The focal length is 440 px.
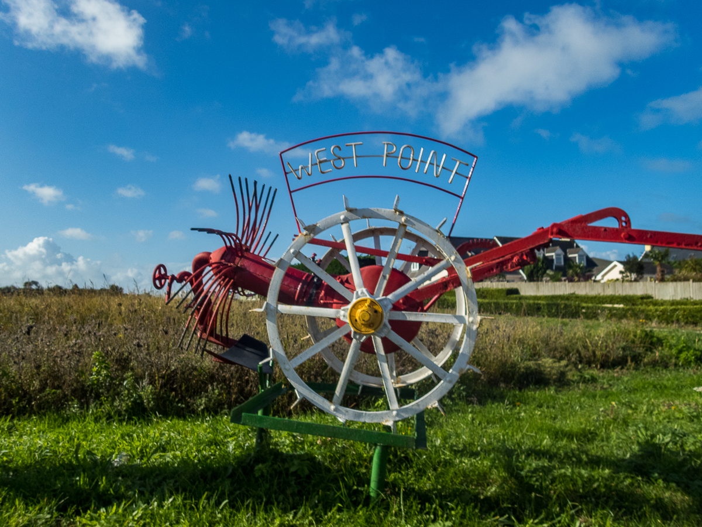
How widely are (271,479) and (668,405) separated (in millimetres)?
5114

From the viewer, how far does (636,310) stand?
16734 mm

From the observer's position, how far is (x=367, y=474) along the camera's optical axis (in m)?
3.26

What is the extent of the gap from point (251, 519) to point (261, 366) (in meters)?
1.07

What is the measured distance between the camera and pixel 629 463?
3.62 metres

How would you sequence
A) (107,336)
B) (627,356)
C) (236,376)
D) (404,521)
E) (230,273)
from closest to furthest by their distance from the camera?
(404,521)
(230,273)
(236,376)
(107,336)
(627,356)

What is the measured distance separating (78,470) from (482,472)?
9.88ft

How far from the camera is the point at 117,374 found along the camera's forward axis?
513cm

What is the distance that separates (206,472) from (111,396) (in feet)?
7.20

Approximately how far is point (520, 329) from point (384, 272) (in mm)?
6552

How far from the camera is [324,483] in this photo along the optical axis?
10.3 feet

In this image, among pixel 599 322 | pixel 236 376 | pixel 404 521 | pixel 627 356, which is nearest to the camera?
pixel 404 521

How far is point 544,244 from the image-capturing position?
305cm

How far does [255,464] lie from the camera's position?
11.1 feet

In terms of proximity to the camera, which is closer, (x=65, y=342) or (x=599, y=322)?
(x=65, y=342)

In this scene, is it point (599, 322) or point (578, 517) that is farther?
point (599, 322)

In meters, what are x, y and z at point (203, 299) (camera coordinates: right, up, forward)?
(-1.22, -0.30, 3.66)

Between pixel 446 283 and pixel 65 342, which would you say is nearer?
pixel 446 283

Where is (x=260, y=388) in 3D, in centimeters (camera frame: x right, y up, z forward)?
(-74, -102, 361)

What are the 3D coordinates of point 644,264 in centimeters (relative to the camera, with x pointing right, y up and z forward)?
(2885, -14, 4341)

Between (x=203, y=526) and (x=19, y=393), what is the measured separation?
3.59m

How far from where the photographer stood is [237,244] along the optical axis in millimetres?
3395

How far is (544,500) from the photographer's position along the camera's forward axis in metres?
3.10
